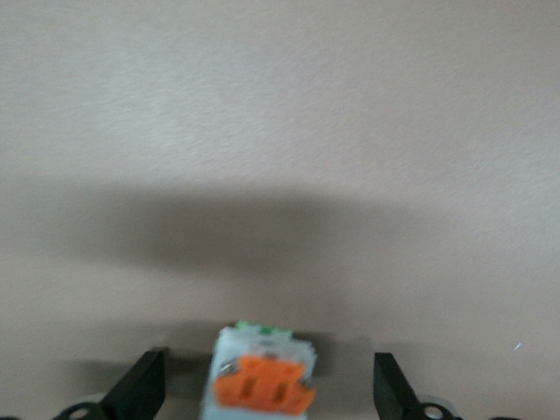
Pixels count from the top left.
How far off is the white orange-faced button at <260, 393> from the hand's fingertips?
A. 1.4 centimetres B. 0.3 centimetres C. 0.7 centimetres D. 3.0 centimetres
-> D
